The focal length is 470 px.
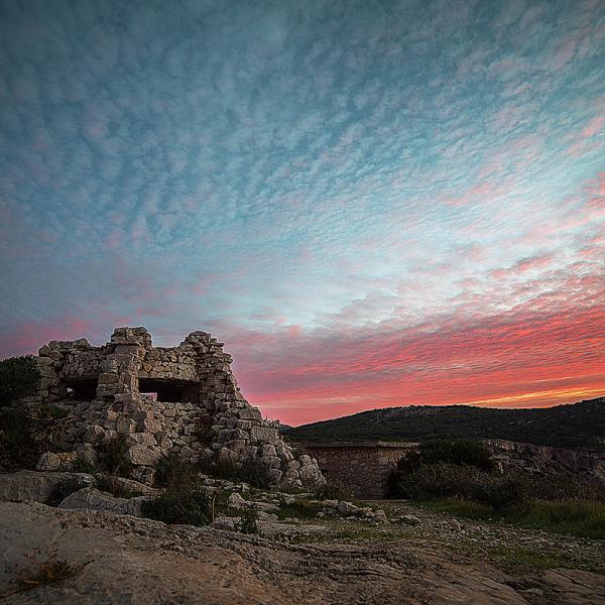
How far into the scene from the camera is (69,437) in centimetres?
1151

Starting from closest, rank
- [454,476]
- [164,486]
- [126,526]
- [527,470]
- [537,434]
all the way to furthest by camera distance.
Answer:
[126,526] < [164,486] < [454,476] < [527,470] < [537,434]

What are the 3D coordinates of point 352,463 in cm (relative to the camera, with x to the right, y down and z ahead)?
(187, 601, 1753)

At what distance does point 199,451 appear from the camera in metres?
13.2

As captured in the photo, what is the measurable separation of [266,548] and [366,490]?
45.8 feet

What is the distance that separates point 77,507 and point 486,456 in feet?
46.2

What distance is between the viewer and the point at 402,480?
51.0 ft

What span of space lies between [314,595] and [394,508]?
26.6 ft

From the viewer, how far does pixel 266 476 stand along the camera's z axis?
1208 centimetres

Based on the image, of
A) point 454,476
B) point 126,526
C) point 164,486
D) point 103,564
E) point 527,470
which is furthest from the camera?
point 527,470

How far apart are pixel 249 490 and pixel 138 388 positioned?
551 cm

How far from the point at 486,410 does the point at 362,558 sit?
150 feet

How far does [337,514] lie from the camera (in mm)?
8945

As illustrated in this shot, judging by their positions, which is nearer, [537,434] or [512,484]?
[512,484]

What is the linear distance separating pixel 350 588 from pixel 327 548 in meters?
1.14

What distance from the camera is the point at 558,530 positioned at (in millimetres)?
7480

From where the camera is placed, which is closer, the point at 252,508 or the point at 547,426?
the point at 252,508

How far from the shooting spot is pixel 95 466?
10.4 metres

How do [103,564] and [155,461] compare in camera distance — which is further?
[155,461]

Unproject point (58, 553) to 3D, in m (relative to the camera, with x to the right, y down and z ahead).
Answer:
(-1.62, 1.67, 3.12)

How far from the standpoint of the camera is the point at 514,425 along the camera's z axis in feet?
116

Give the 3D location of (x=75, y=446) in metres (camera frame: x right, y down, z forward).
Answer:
(-5.37, 3.40, 11.09)

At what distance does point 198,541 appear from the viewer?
3.82m
